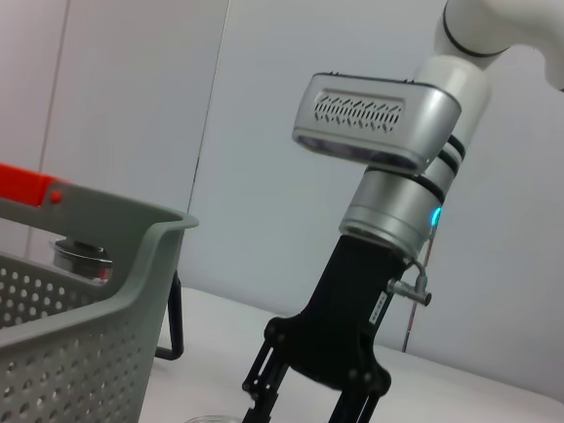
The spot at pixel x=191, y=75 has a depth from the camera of 853 millimetres.
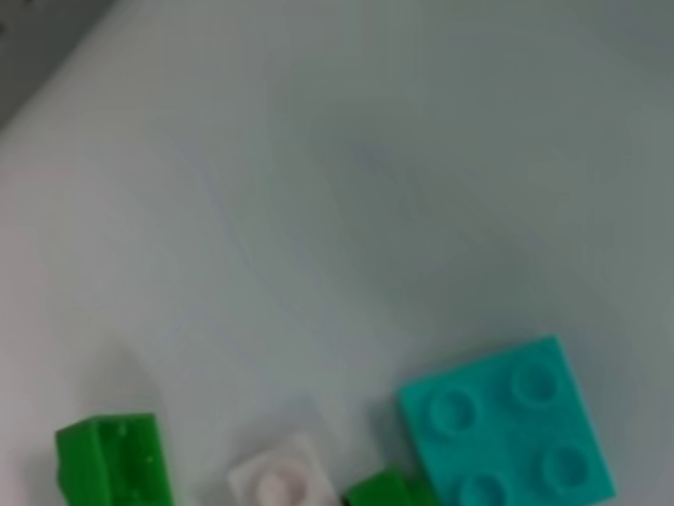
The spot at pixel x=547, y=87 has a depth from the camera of 231 millimetres.
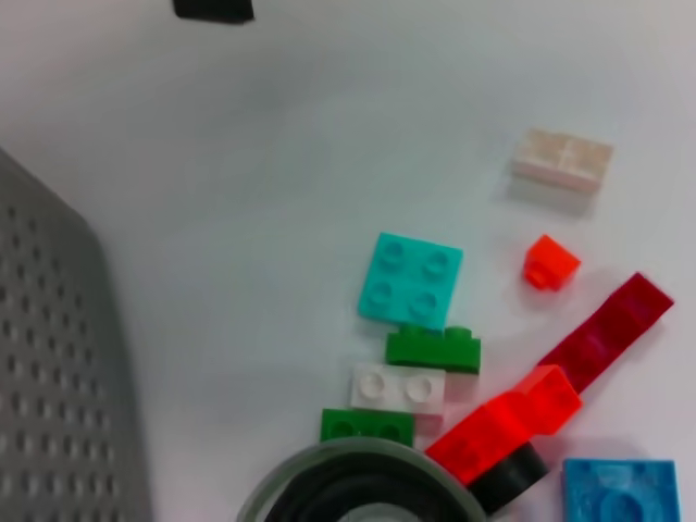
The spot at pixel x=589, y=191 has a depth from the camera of 236 millimetres.
